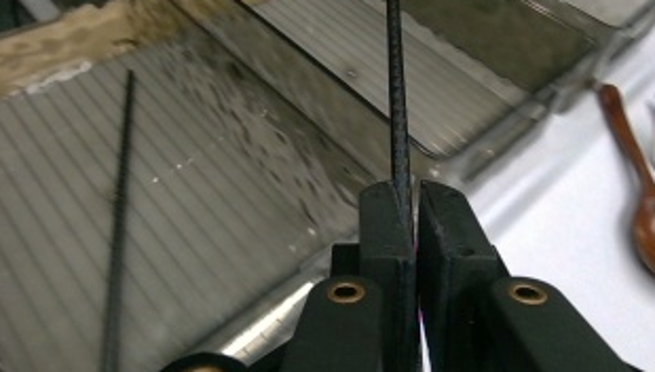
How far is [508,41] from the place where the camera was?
0.32 m

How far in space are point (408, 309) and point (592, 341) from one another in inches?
1.22

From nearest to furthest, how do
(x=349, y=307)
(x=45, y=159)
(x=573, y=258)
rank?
(x=349, y=307)
(x=573, y=258)
(x=45, y=159)

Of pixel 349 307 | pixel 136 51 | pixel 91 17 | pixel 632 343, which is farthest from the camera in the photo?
pixel 136 51

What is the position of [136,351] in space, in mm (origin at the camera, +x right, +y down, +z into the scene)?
(-87, 77, 218)

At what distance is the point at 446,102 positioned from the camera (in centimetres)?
33.0

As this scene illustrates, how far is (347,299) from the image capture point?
0.07m

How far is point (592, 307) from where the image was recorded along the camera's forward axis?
0.792ft

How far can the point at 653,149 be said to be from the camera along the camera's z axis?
1.028 feet

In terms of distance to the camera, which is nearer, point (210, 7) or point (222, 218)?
point (222, 218)

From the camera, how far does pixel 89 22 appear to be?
320 millimetres

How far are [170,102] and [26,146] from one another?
85mm

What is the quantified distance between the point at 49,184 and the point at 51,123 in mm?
48

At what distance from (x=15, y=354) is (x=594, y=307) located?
0.29 m

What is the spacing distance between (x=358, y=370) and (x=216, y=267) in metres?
0.20

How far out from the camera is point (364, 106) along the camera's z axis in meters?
0.22

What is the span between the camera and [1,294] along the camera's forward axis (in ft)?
0.76

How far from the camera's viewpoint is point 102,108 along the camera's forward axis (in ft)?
1.01

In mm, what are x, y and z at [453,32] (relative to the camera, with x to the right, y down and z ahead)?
(100, -121, 355)

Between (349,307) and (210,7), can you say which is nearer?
(349,307)

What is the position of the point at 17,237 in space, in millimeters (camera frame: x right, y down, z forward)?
(-160, 27, 251)

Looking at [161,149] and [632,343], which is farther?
[161,149]

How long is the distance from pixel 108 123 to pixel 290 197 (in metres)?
0.13
